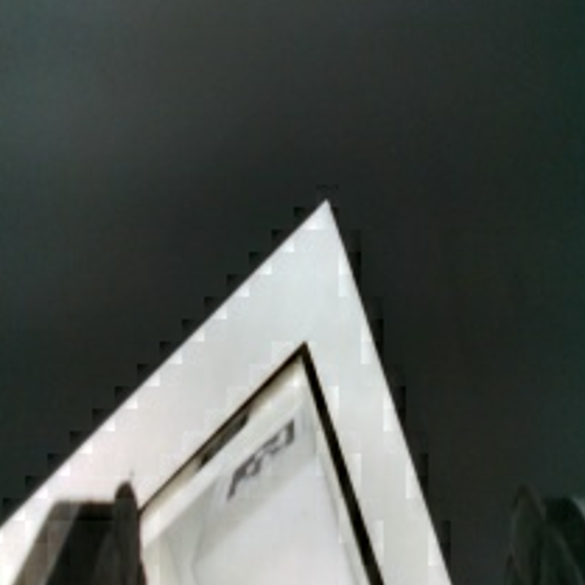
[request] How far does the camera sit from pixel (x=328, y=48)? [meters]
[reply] 0.181 m
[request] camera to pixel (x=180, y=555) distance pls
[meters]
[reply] 0.181 m
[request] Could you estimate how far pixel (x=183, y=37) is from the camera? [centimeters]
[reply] 18.0 cm
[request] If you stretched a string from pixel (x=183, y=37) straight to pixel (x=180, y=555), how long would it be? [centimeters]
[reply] 11.8 cm
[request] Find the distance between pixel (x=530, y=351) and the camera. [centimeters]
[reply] 18.3 cm
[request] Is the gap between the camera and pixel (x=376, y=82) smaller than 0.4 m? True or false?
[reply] true
